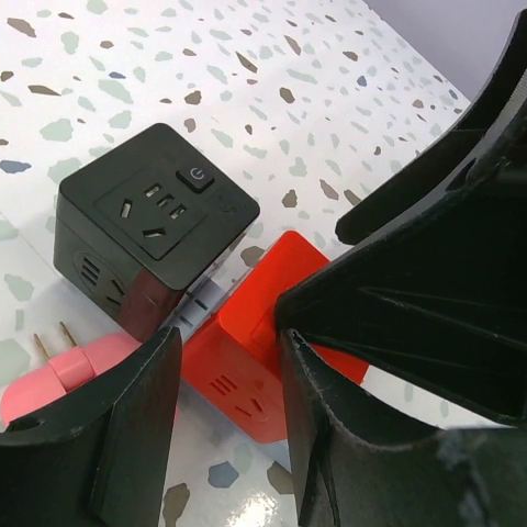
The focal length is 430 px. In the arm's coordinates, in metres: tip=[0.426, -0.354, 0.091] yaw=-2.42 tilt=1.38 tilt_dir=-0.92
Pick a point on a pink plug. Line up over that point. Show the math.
Pink plug: at (76, 367)
Where the gripper would land: (229, 337)
Error right in the image ≈ -0.049 m
Error up in the image ≈ 0.003 m
Image right, in the arm's axes = (cos(yaw), sin(yaw)) = (cos(-2.42), sin(-2.42)) = (-0.751, -0.661)
Image up, in the arm's axes = (-sin(yaw), cos(yaw)) = (0.661, -0.751)
Move = error right · image right + error up · image up = -0.049 · (-0.751, -0.661) + 0.003 · (0.661, -0.751) = (0.039, 0.030) m
Target = tip + move = (0.426, -0.354) + (0.039, 0.030) = (0.465, -0.324) m
Length of the move = √(0.039² + 0.030²) = 0.049 m
Lined up before moving (within 0.02 m)? 0.049 ≥ 0.02, so no
